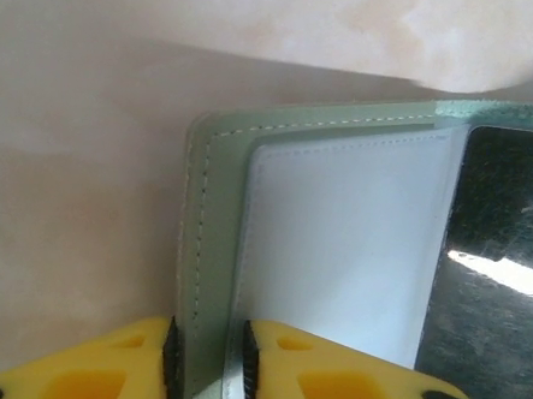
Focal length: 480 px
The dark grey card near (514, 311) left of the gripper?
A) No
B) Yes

A) No

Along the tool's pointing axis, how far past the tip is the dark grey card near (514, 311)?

0.008 m

